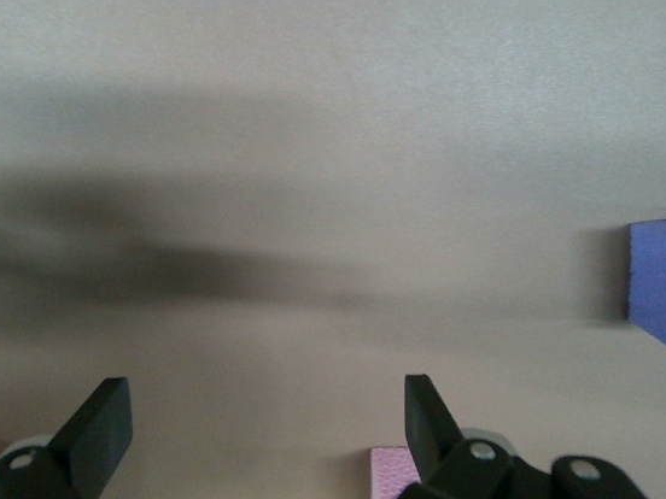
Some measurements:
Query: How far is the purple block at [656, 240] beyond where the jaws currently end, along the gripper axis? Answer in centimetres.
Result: 7.4
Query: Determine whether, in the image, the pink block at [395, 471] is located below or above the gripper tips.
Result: below
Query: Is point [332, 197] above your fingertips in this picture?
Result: yes
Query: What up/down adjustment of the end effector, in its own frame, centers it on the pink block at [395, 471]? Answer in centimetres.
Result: 10.3 down
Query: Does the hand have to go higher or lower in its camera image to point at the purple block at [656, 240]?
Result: up
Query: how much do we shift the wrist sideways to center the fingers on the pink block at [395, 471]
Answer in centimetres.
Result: 6.7 to the right
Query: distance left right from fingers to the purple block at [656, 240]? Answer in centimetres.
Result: 19.3 to the right
